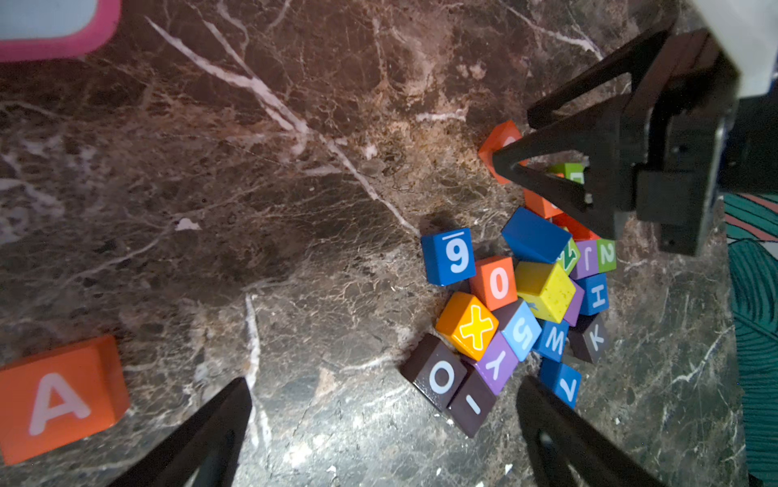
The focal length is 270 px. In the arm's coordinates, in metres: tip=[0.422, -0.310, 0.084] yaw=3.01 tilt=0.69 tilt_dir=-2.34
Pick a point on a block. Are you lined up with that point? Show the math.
Block: pixel (63, 400)
Going straight down, the gripper lands at: (331, 341)
Error right in the image ≈ -0.102 m
Error up in the image ≈ -0.004 m
Image right, in the arm's axes = (cos(yaw), sin(yaw)) = (cos(3.01), sin(3.01)) = (-0.991, 0.131)
Image up, in the arm's axes = (-sin(yaw), cos(yaw)) = (-0.131, -0.991)
Move = error right × image right + error up × image up = -0.102 × (-0.991, 0.131) + (-0.004) × (-0.131, -0.991) = (0.102, -0.009) m
New position = tip + move = (0.422, -0.310) + (0.102, -0.009) = (0.524, -0.319) m
Length of the move = √(0.102² + (-0.009)²) = 0.102 m
Lined up (within 0.02 m)? 0.102 ≥ 0.02, so no
